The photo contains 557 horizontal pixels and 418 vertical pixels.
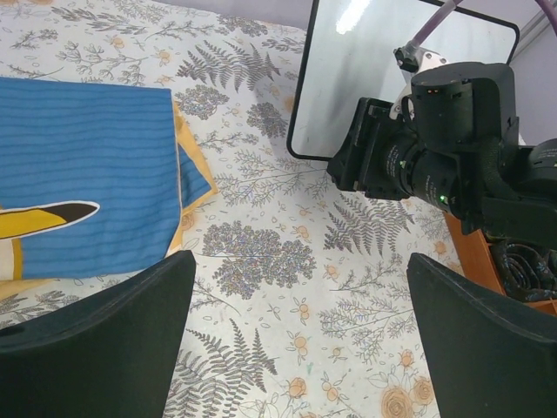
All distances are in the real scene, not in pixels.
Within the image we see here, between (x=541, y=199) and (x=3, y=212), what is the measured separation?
0.436 metres

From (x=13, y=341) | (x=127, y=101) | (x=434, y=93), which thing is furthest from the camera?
(x=127, y=101)

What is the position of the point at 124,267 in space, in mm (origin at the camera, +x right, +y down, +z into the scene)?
(-144, 55, 361)

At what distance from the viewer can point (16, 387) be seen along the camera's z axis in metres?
0.061

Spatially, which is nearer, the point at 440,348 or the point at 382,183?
the point at 440,348

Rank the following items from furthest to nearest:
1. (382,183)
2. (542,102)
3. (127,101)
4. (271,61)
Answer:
(542,102) > (271,61) > (127,101) > (382,183)

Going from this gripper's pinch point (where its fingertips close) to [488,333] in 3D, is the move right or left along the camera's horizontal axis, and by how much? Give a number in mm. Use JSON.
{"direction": "right", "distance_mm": 38}

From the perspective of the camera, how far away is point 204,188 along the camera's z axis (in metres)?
0.425

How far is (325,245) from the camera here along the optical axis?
45.8 centimetres

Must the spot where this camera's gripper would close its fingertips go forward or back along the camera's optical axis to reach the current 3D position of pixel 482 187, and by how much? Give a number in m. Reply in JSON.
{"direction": "forward", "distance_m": 0.124}

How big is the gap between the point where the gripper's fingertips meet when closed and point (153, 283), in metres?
0.059

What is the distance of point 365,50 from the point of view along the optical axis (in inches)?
17.04

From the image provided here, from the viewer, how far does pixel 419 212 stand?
0.534 metres

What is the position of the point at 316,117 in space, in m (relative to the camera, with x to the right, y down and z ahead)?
(0.048, -0.113, 0.459)

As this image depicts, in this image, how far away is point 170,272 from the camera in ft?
0.407

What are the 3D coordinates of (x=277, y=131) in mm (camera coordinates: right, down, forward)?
(-1, -106, 518)

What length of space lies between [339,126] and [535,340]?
429 millimetres

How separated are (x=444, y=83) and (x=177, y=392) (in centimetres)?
33.5

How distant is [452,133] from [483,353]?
21.9cm

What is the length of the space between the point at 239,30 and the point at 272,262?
384 mm

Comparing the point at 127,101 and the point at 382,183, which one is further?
the point at 127,101

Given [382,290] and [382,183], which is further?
[382,290]

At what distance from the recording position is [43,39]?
468mm

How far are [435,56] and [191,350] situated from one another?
0.368m

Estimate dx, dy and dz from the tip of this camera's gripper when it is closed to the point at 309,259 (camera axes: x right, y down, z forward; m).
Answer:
(0.027, 0.040, 0.292)

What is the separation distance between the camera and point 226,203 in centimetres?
44.2

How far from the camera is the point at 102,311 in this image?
89 millimetres
